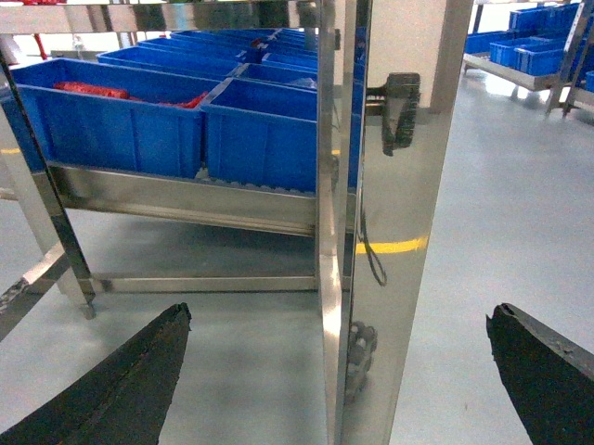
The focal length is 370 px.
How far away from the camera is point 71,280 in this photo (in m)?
0.814

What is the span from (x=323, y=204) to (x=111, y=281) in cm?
57.3

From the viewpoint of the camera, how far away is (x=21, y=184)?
0.701 meters

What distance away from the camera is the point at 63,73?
1.031 metres

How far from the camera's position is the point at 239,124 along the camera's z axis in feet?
2.652

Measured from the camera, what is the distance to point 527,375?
0.084m

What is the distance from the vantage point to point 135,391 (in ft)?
0.252

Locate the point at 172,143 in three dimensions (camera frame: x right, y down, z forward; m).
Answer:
(-0.295, -0.198, 0.827)

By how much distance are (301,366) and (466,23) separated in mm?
742

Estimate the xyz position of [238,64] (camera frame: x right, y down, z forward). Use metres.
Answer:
(-0.250, -0.645, 1.420)

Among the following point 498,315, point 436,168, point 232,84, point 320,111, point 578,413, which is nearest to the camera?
point 578,413

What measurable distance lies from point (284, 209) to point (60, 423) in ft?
2.658

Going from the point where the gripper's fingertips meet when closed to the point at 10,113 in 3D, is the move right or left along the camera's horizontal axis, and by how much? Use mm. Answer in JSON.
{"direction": "left", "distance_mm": 523}

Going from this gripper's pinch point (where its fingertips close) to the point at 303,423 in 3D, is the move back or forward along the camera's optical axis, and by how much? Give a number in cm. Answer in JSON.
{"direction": "forward", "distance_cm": 57.5}

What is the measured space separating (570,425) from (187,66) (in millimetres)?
1577

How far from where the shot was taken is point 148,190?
83.7 cm

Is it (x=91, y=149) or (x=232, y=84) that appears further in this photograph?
(x=232, y=84)

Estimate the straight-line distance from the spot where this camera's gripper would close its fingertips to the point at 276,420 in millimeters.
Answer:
670

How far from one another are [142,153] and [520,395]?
889 millimetres

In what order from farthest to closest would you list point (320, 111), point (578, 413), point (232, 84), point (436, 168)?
1. point (232, 84)
2. point (320, 111)
3. point (436, 168)
4. point (578, 413)

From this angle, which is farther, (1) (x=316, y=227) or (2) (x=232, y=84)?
(2) (x=232, y=84)

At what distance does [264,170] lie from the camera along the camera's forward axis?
875mm

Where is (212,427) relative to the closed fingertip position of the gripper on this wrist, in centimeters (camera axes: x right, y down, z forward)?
(-17.6, 33.5, 57.0)

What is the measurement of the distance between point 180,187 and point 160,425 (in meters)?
0.799

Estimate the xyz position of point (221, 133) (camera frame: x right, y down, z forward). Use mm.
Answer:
(-182, -216, 817)

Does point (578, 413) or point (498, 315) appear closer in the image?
point (578, 413)

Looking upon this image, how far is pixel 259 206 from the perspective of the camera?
0.862 m
